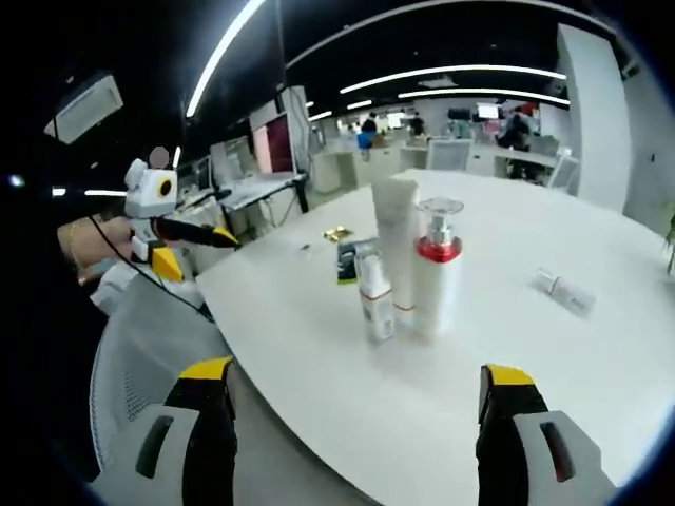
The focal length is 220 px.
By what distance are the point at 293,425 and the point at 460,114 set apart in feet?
20.09

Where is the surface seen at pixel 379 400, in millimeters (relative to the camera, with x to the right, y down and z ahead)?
(29, 145, 201)

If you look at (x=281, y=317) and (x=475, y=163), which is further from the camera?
(x=475, y=163)

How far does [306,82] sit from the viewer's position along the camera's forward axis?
3798 millimetres

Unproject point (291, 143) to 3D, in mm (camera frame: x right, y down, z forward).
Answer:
(-200, -398, 649)

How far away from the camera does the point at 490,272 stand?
332 mm

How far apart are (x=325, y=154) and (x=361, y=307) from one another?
3820 millimetres

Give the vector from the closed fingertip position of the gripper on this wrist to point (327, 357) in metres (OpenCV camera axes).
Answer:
(-0.041, 0.064, 0.132)

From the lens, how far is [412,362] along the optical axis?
0.766ft

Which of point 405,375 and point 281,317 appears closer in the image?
point 405,375

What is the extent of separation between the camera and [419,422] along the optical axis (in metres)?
0.17

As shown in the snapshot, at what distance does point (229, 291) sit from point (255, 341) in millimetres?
184

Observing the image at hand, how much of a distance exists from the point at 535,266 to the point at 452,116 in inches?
228.04

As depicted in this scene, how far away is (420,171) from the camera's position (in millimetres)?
1089

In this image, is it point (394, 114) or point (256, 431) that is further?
point (394, 114)

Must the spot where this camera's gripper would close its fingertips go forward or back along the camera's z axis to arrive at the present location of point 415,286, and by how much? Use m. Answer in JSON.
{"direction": "forward", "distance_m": 0.099}

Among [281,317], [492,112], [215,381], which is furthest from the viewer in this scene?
[492,112]

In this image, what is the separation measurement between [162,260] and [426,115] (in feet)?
20.42

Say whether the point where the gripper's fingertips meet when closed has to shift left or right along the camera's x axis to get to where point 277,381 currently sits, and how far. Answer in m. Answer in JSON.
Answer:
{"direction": "left", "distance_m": 0.102}

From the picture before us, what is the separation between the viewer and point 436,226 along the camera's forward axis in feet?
0.61

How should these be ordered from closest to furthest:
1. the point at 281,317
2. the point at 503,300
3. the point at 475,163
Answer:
the point at 503,300
the point at 281,317
the point at 475,163

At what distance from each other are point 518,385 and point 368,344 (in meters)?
0.22

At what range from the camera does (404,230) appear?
0.21 m

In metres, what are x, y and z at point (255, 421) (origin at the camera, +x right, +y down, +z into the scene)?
(-0.111, 0.185, 0.193)

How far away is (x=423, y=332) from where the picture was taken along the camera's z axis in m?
0.25

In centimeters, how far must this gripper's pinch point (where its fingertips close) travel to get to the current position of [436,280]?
10.6

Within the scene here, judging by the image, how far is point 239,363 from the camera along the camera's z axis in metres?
0.26
